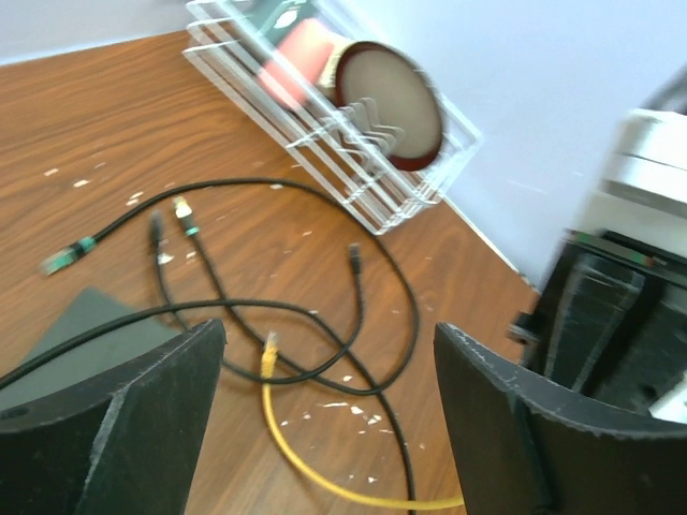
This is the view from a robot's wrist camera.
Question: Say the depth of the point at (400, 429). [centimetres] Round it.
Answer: 47 centimetres.

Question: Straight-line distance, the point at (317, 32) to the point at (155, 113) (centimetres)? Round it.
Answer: 24 centimetres.

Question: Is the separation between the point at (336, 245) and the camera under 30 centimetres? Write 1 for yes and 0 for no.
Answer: 0

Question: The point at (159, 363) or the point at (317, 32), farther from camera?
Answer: The point at (317, 32).

